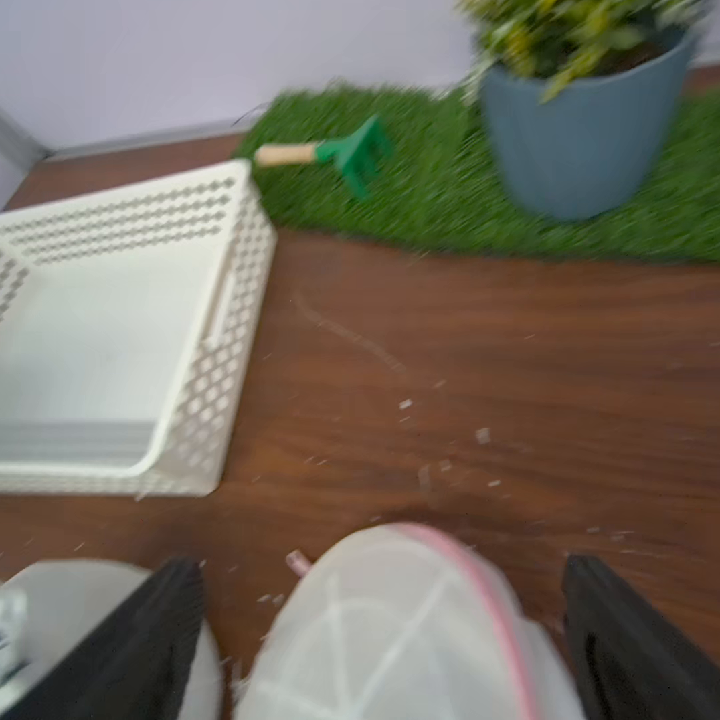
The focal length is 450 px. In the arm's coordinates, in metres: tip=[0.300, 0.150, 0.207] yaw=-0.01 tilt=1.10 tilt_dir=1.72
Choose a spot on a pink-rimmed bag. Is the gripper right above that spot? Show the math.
Pink-rimmed bag: pixel (401, 634)
Spot straight below the gripper: (459, 632)
Error right in the image ~ -0.027 m
Error up in the image ~ 0.000 m
Image right, in the arm's axes = (cos(yaw), sin(yaw)) = (cos(-0.01), sin(-0.01)) = (1.000, -0.010)
Image up, in the arm's axes = (-sin(yaw), cos(yaw)) = (0.010, 1.000)
Move = error right * image right + error up * image up = -0.027 * (1.000, -0.010) + 0.000 * (0.010, 1.000) = (-0.027, 0.000) m
Target = tip + move = (0.300, 0.150) + (-0.027, 0.000) = (0.273, 0.150) m
Length of the move = sqrt((-0.027)**2 + 0.000**2) = 0.027 m
Lined up (within 0.02 m)? 0.027 >= 0.02, so no
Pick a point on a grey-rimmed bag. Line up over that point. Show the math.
Grey-rimmed bag: pixel (74, 591)
Spot straight below the gripper: (459, 632)
Error right in the image ~ -0.181 m
Error up in the image ~ 0.013 m
Image right, in the arm's axes = (cos(yaw), sin(yaw)) = (cos(-0.01), sin(-0.01)) = (1.000, -0.010)
Image up, in the arm's axes = (-sin(yaw), cos(yaw)) = (0.010, 1.000)
Move = error right * image right + error up * image up = -0.181 * (1.000, -0.010) + 0.013 * (0.010, 1.000) = (-0.181, 0.015) m
Target = tip + move = (0.300, 0.150) + (-0.181, 0.015) = (0.119, 0.165) m
Length of the move = sqrt((-0.181)**2 + 0.015**2) = 0.182 m
Lined up before the move (within 0.02 m)? 0.182 >= 0.02, so no
